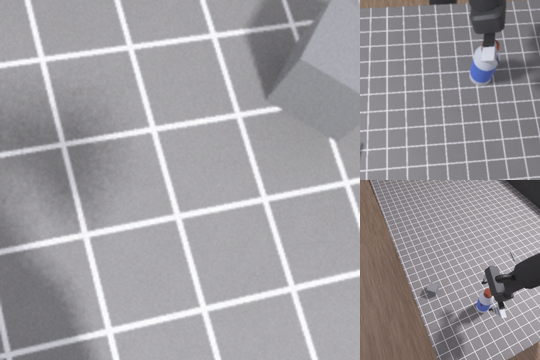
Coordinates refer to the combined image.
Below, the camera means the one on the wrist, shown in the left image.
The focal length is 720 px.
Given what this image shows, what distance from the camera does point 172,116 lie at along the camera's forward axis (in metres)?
0.300

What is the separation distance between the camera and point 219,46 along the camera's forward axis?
31.8 centimetres

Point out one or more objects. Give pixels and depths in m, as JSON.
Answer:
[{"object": "block", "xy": [340, 69], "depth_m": 0.285}]

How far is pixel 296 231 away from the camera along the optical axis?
0.297m

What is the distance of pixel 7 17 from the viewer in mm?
296

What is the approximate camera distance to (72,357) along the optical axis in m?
0.256

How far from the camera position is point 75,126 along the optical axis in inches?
11.32

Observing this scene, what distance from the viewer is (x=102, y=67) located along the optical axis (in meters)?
0.300
